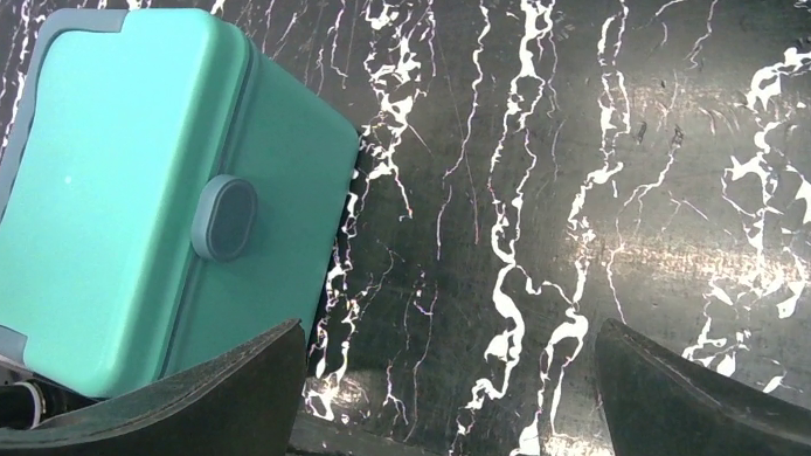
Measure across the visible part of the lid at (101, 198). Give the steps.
True size ≈ 20.1 cm
Endpoints: (50, 376), (156, 9)
Size in pixels = √((156 - 50)² + (376 - 9)²) = 382 px
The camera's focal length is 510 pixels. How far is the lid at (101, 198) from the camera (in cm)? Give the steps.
Distance = focal length · true size / size in pixels = 510 · 20.1 / 382 = 26.8 cm
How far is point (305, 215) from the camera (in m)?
0.349
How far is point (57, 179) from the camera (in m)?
0.280
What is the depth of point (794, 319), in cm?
27.6
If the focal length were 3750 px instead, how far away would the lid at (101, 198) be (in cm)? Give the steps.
Distance = focal length · true size / size in pixels = 3750 · 20.1 / 382 = 197.3 cm
